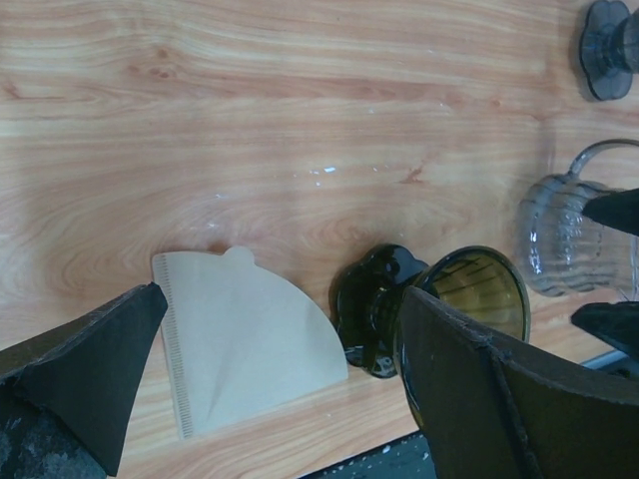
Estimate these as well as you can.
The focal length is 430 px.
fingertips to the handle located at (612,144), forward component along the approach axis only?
Approximately 21.3 centimeters.
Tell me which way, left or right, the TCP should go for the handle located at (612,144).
Right, no doubt.
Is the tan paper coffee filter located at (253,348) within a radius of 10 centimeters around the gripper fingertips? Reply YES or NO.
NO
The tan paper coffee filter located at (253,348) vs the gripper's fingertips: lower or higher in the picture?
The tan paper coffee filter located at (253,348) is lower in the picture.
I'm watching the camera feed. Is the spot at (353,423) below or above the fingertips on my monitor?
In the picture, the spot at (353,423) is below the fingertips.
